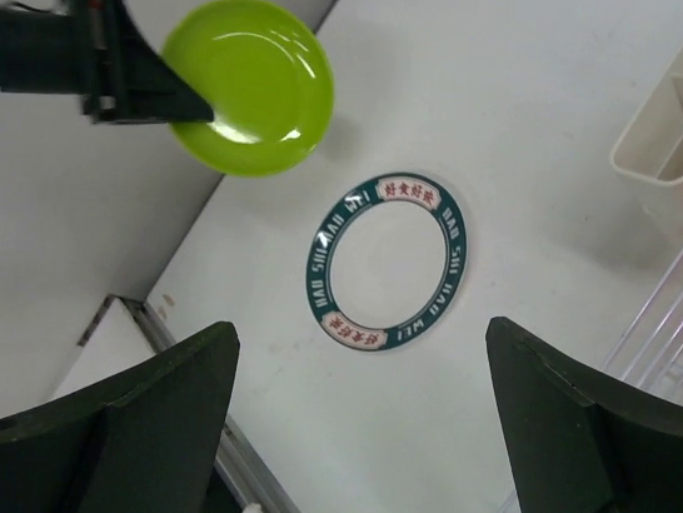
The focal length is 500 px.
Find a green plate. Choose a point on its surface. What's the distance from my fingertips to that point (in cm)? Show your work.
Where the fingertips would meet: at (361, 329), depth ~ 14.9 cm
Green plate: at (247, 54), depth ~ 42.3 cm
Forward = object depth - fingertip depth = 42.3 - 14.9 = 27.4 cm
Right of the fingertips ~ -10.8 cm
Down from the fingertips ~ -20.0 cm
Straight-line distance = sqrt(forward**2 + right**2 + down**2) = sqrt(27.4**2 + (-10.8)**2 + (-20.0)**2) = 35.6 cm
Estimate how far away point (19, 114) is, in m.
0.55
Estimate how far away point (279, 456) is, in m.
0.49
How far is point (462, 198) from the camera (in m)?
0.47
